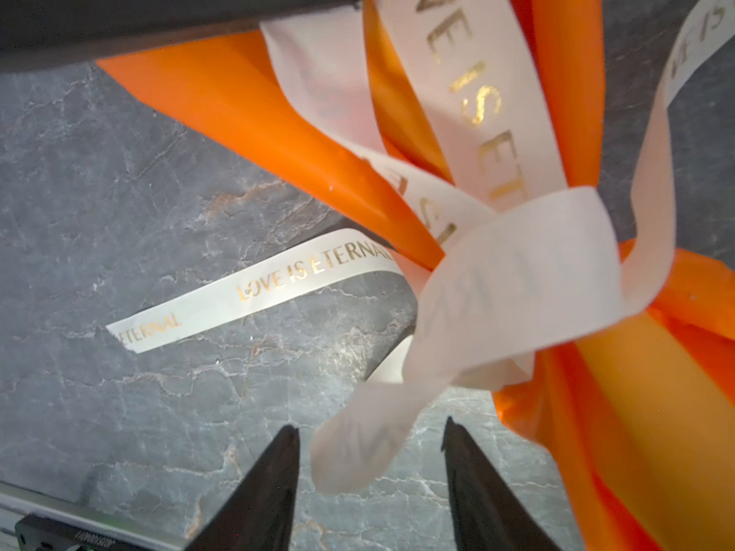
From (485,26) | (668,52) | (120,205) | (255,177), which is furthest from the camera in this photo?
(120,205)

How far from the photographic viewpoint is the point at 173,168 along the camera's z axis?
191 mm

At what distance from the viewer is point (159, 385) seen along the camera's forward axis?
23.1 centimetres

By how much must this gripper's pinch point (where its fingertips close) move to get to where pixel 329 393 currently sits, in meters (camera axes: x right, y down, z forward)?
(-0.023, 0.019, 0.094)

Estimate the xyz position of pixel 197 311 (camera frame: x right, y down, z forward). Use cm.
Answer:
(-11.2, 2.2, 20.7)

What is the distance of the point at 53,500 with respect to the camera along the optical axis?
30.4 cm

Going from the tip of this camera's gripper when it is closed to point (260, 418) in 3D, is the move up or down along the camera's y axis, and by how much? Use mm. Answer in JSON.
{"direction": "down", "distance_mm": 41}

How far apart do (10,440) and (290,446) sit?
0.398 meters

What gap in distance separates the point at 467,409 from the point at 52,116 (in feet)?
1.051

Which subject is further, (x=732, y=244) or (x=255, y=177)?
(x=255, y=177)

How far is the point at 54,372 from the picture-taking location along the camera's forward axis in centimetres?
26.4

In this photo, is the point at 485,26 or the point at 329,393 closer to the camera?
the point at 485,26

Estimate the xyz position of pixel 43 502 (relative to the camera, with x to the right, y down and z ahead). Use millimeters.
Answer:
(-311, 203, 308)

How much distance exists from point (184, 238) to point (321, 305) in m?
0.100

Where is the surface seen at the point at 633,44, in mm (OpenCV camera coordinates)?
(105, -86, 118)

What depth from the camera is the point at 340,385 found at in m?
0.186

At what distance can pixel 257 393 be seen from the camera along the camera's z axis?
0.206 metres

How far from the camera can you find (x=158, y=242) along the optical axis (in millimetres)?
205

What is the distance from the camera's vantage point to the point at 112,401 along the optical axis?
24.9 centimetres

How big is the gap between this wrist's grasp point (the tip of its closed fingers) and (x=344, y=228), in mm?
101

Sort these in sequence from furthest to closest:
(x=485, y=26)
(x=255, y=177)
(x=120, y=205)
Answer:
(x=120, y=205), (x=255, y=177), (x=485, y=26)

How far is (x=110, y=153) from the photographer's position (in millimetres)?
203

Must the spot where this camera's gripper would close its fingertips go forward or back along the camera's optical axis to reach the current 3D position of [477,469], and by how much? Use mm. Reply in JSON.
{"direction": "back", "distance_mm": 22}

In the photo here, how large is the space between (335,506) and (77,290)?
238mm

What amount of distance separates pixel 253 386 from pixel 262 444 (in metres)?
0.039

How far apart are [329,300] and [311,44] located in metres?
0.127

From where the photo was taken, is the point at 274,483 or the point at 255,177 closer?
the point at 274,483
